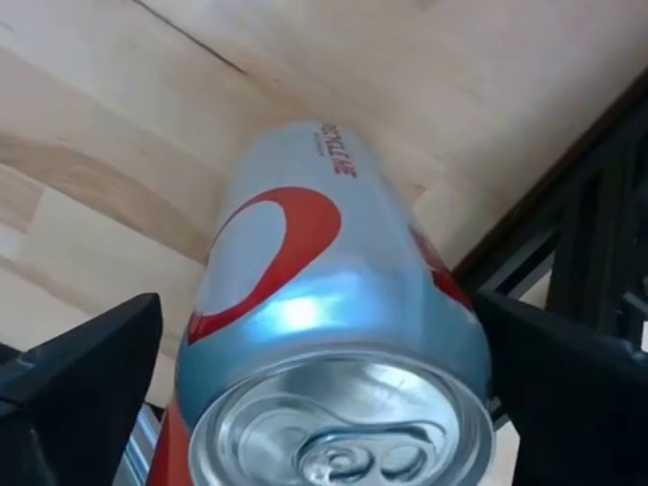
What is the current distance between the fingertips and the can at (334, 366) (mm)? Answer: 38 mm
